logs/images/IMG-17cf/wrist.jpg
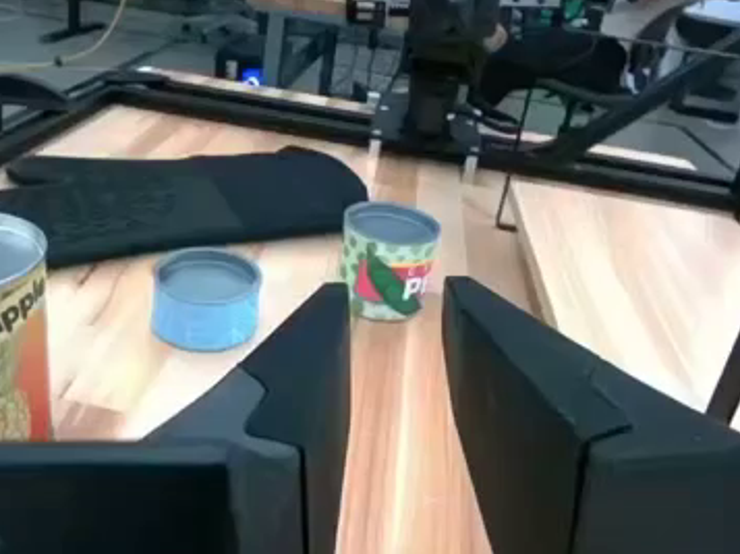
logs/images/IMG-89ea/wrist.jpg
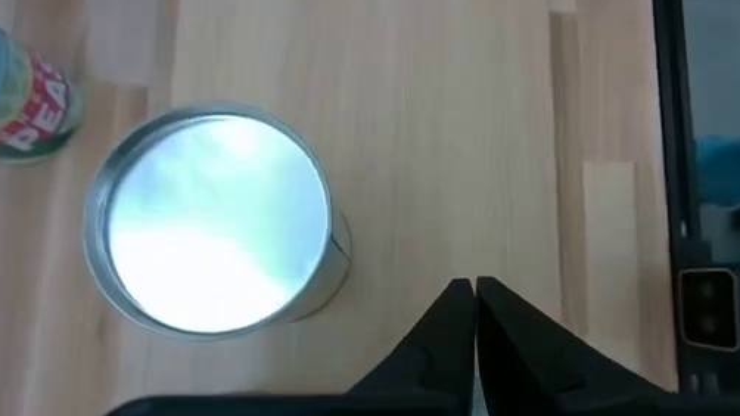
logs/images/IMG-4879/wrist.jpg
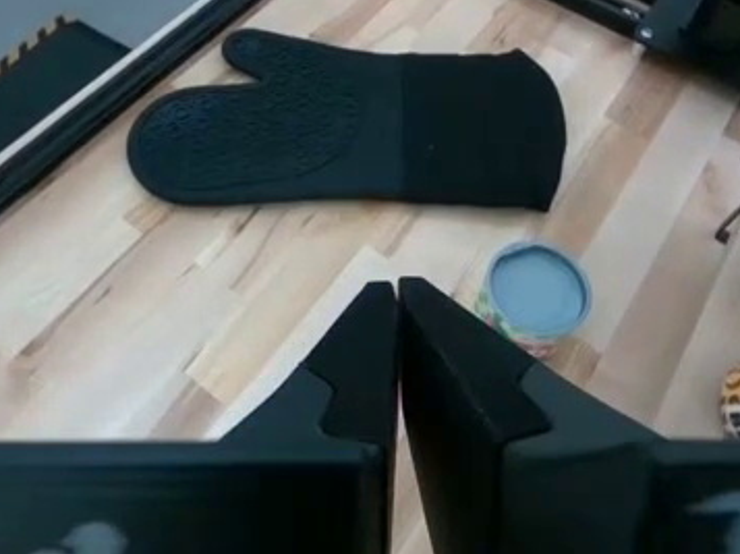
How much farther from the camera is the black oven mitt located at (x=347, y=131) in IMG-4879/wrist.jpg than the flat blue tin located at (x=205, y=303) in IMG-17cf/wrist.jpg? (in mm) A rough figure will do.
153 mm
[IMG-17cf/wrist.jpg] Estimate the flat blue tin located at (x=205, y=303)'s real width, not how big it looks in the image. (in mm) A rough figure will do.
~60 mm
